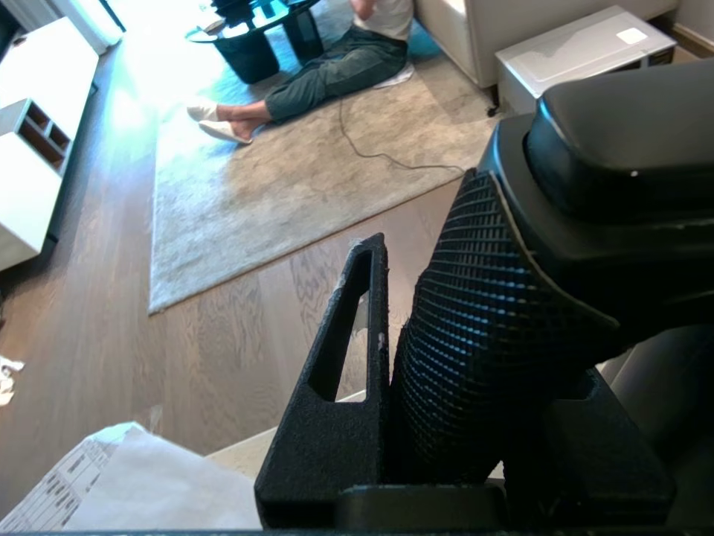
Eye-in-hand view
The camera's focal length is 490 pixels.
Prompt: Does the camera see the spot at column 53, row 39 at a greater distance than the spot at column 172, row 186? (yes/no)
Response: Yes.

